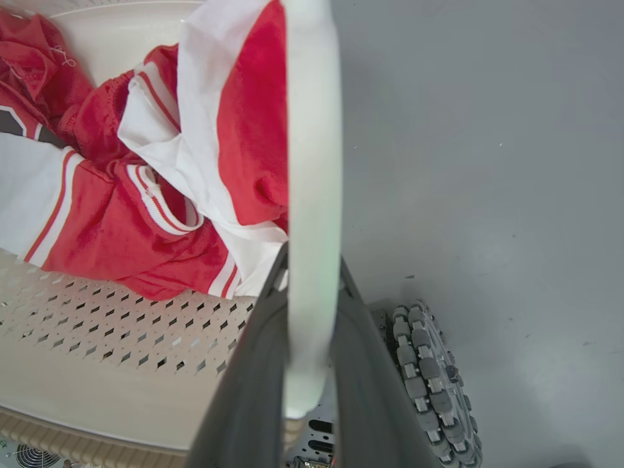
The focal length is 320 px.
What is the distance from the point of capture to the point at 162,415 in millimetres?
158

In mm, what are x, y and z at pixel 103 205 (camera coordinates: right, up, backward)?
(-134, 18, -201)

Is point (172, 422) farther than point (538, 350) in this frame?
No

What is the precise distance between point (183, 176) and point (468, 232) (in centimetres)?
20.1

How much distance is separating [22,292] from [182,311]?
0.359ft

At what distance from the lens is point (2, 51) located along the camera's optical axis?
7.97 inches

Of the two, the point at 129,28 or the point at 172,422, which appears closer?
the point at 172,422

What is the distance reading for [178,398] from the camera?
0.17 metres

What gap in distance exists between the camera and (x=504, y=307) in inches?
9.76

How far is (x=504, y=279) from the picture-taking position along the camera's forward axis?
243 millimetres

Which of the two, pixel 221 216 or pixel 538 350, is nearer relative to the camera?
pixel 221 216

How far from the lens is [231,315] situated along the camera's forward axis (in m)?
0.21

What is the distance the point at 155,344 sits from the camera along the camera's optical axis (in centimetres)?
19.6

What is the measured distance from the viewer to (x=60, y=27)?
8.70 inches

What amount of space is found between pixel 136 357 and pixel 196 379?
0.135 feet

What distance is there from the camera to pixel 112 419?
0.486 ft

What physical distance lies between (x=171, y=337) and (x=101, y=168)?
4.69 inches

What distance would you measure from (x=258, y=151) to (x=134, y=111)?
0.270 feet

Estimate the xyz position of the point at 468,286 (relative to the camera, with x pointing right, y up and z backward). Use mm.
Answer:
(120, -40, -249)

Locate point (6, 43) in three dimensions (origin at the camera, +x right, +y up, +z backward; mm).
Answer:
(-210, 131, -202)

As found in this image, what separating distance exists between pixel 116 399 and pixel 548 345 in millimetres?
305
